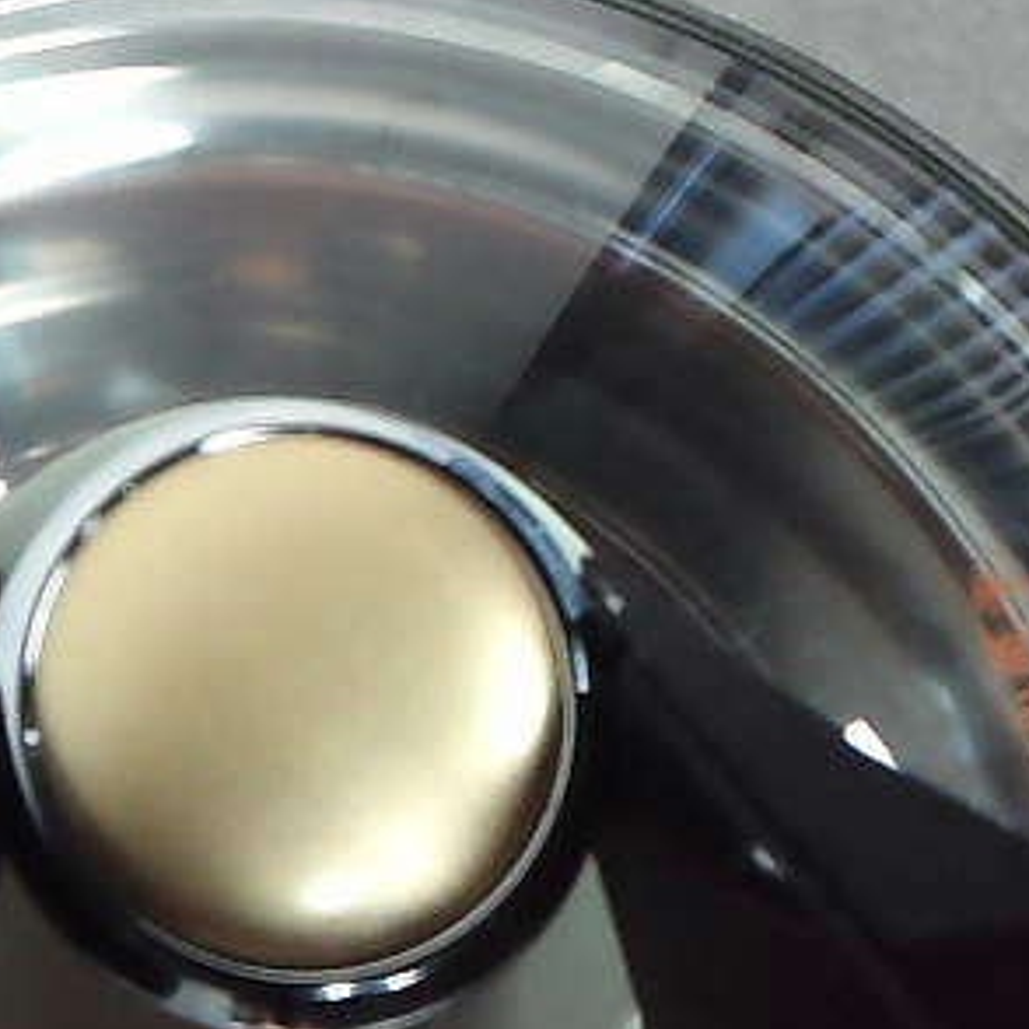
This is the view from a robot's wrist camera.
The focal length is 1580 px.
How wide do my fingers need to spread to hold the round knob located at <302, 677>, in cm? 3.6 cm or so.
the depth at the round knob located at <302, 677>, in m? It's roughly 0.105 m from the lens.
